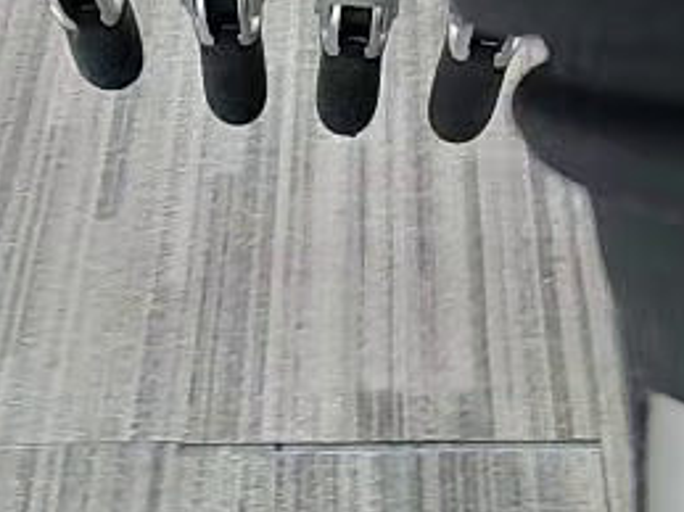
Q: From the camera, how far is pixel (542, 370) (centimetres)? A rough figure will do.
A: 60 cm or so.
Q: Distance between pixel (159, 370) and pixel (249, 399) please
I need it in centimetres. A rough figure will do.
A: Just about 8 cm.
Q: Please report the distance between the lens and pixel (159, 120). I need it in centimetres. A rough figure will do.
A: Looks like 77 cm.
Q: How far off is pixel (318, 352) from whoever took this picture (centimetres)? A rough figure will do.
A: About 62 cm from the camera.
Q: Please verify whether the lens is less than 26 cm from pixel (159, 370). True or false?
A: False
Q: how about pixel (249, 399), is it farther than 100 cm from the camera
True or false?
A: False
